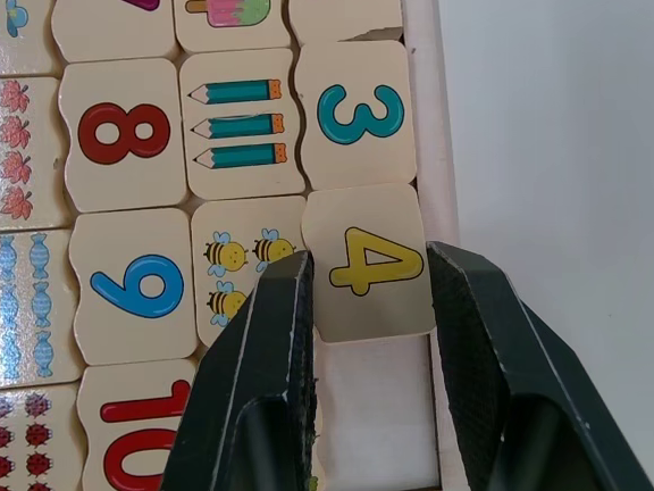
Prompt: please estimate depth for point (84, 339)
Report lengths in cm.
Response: 10.5 cm.

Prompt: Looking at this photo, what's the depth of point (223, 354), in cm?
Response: 6.8 cm.

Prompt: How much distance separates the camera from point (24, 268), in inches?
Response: 4.1 in.

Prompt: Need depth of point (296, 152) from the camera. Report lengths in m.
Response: 0.107 m.

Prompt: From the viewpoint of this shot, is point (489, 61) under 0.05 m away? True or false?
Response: False.

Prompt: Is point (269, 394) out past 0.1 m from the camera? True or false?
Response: False.

